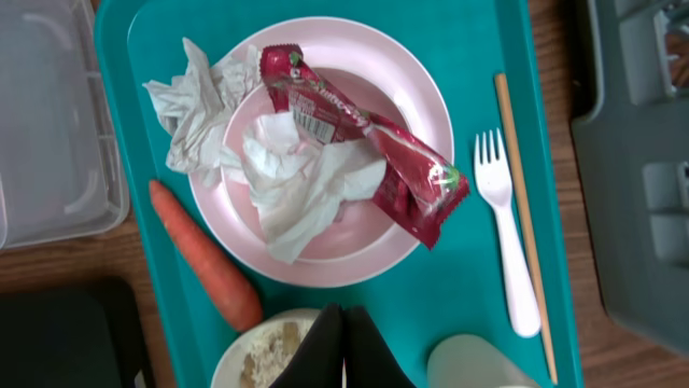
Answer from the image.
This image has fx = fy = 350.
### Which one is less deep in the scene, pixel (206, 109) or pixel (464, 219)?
pixel (206, 109)

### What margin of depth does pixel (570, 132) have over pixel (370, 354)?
0.195 metres

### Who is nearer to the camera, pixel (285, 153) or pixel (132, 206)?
pixel (285, 153)

